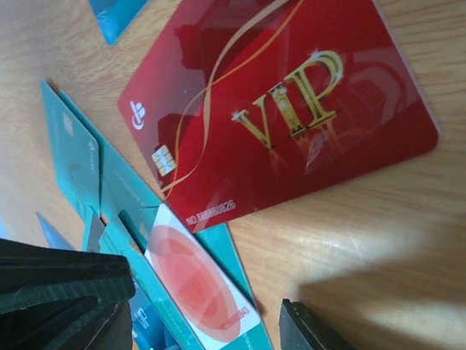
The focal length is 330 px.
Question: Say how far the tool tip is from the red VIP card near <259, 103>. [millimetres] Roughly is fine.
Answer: 61 mm

